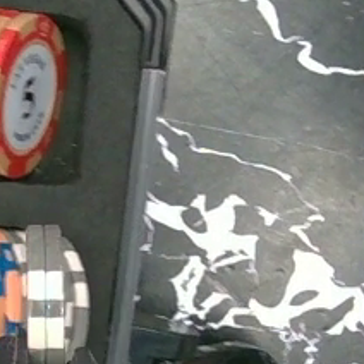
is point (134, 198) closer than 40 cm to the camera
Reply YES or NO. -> YES
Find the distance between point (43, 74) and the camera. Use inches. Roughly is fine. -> The camera is separated from point (43, 74) by 7 in.
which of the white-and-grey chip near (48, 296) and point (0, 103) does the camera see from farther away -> When the white-and-grey chip near (48, 296) and point (0, 103) are compared by camera distance, the farther is point (0, 103).
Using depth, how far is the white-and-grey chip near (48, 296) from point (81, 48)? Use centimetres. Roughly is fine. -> The distance separating the white-and-grey chip near (48, 296) and point (81, 48) is roughly 8 cm.
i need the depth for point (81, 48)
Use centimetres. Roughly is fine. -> Point (81, 48) appears at a camera distance of 18 cm.
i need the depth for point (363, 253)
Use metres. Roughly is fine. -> From the viewpoint of this photo, point (363, 253) is 0.24 m away.
